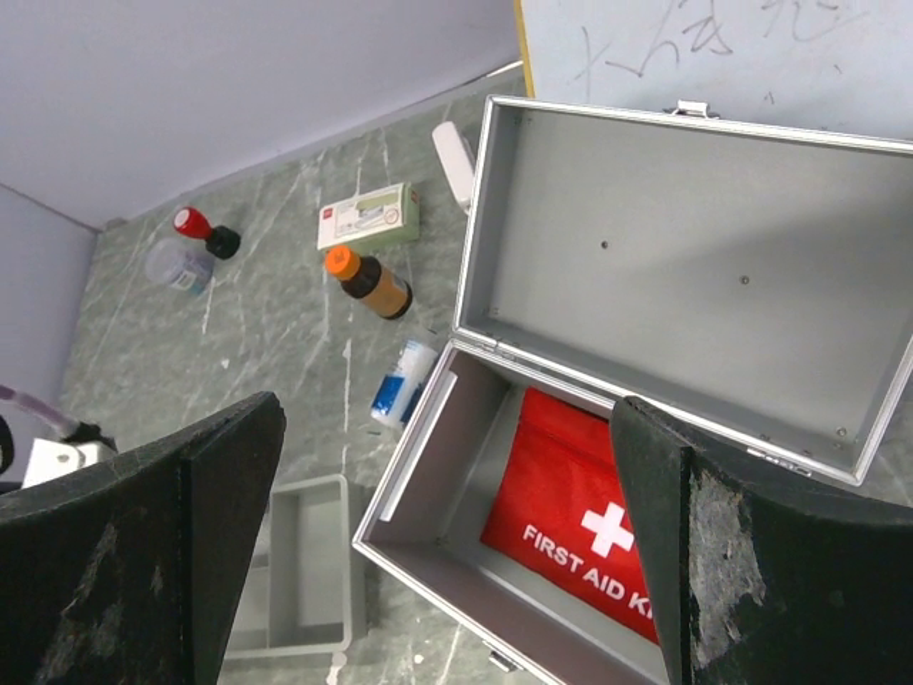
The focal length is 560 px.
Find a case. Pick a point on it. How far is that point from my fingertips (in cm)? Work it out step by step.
Where the fingertips would meet: at (455, 402), depth ≈ 14.9 cm
Case: at (702, 264), depth ≈ 32.7 cm
Forward = object depth − fingertip depth = 32.7 − 14.9 = 17.8 cm
Right of the fingertips ≈ 14.1 cm
Down from the fingertips ≈ -6.0 cm
Total distance = √(forward² + right² + down²) = √(17.8² + 14.1² + (-6.0)²) = 23.5 cm
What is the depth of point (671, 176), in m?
0.327
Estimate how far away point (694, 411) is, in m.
0.320
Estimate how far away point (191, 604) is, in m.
0.098
